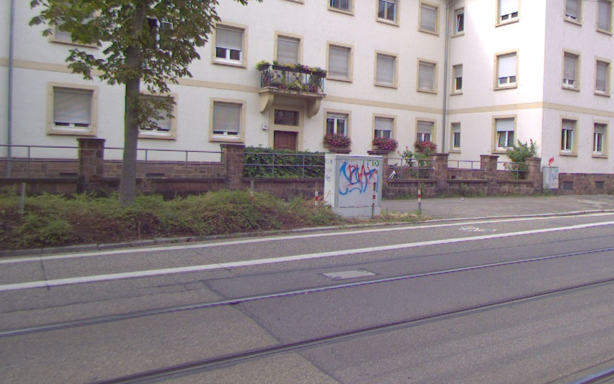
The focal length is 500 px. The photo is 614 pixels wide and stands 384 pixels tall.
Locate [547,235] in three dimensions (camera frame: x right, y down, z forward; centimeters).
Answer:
(492, 88, 991)

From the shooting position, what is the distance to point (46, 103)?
17.8 metres

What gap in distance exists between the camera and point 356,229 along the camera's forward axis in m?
10.3

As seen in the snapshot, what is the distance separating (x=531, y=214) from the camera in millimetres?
13960

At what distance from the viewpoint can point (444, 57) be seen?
26312mm

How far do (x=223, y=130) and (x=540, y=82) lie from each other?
14.0 metres

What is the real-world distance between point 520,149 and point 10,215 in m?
19.6

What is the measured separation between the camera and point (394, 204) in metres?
15.2

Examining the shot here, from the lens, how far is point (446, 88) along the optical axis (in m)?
26.5

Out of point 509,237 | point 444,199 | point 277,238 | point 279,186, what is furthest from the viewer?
point 444,199

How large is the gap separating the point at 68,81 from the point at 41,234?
1139cm

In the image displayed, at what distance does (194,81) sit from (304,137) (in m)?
5.28

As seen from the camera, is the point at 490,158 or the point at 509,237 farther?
the point at 490,158

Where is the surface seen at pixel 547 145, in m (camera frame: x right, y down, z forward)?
(10.99, -2.00, 21.87)

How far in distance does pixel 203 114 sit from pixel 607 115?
19796 mm

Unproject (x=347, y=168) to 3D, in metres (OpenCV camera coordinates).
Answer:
(1.00, -0.56, 12.15)

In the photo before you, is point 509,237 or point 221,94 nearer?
point 509,237

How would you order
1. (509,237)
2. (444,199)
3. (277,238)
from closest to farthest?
(277,238) < (509,237) < (444,199)

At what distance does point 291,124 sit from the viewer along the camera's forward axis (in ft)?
73.0

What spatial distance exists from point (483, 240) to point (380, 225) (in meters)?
2.69

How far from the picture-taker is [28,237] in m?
8.18

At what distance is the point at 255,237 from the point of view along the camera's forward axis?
30.0 ft
